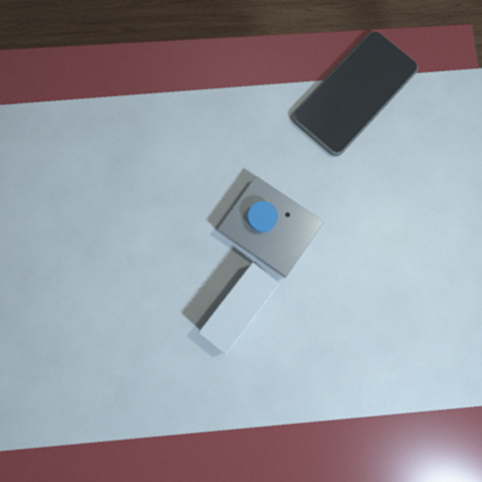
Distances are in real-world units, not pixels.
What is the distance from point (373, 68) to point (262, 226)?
approximately 21.7 cm
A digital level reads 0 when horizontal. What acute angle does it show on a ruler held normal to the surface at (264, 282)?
approximately 90 degrees
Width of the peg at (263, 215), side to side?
approximately 2.9 cm
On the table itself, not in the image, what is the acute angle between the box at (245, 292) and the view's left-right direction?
approximately 52 degrees
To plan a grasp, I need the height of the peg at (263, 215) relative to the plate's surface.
approximately 1.2 cm
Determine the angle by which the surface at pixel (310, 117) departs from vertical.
approximately 90 degrees
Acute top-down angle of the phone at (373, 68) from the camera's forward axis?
approximately 39 degrees
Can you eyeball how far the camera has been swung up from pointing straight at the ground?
approximately 8 degrees
